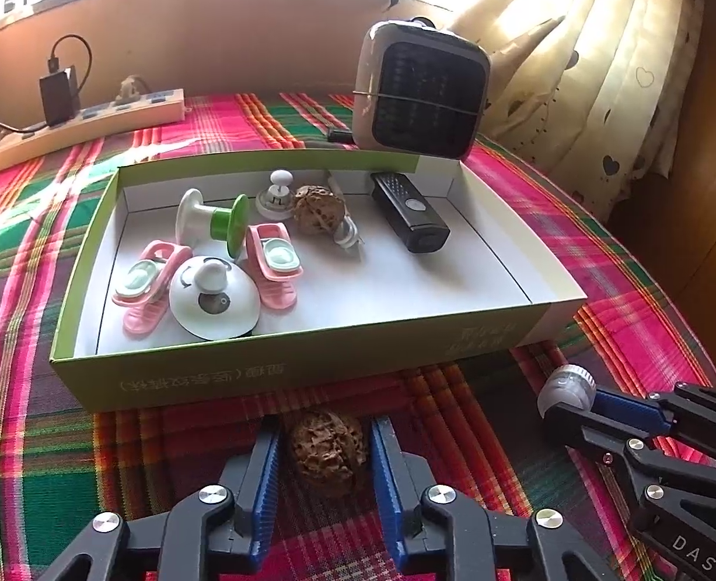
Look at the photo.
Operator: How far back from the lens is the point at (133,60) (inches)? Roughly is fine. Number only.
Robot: 15
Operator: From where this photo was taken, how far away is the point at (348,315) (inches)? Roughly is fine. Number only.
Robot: 7
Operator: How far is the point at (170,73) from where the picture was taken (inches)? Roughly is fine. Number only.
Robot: 16
